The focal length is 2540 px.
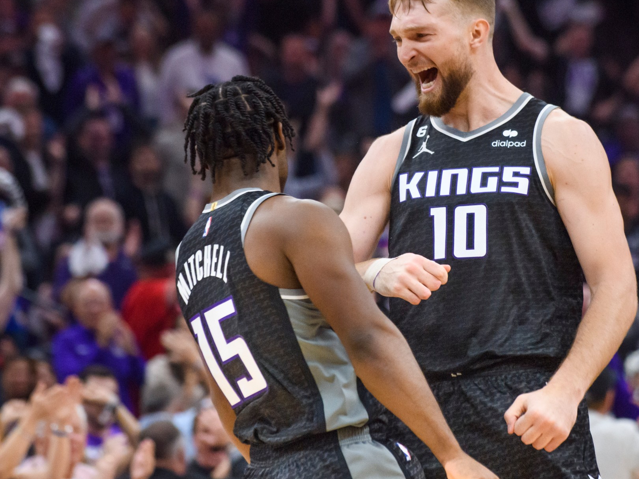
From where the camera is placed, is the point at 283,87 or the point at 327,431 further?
the point at 283,87

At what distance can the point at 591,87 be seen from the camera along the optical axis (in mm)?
26445

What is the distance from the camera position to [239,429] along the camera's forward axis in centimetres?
686

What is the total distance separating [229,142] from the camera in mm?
6936

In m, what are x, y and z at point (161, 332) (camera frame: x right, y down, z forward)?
(-1.20, 0.70, 19.18)

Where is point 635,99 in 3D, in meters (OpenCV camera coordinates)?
(3.31, -1.47, 26.62)

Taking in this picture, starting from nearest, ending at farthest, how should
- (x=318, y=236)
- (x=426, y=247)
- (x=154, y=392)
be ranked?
(x=318, y=236) → (x=426, y=247) → (x=154, y=392)

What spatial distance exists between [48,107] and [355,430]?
59.0 feet

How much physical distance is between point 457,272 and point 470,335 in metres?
0.19

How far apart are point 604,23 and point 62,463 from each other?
17.8 m

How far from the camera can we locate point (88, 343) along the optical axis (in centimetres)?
1787

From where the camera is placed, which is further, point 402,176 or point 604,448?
point 604,448

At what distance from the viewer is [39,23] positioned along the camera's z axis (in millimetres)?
24719

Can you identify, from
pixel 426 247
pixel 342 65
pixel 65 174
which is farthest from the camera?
pixel 342 65

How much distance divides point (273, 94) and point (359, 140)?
1767cm

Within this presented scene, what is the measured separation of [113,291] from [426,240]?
12961 millimetres

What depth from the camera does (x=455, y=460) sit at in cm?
633

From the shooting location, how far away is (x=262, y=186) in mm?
6919

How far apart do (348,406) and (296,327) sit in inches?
10.0

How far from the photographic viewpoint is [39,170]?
21.7 metres

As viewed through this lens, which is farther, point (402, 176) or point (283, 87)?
point (283, 87)

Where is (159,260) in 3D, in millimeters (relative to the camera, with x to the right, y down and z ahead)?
(-1226, 163, 19469)

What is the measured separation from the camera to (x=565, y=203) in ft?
24.1
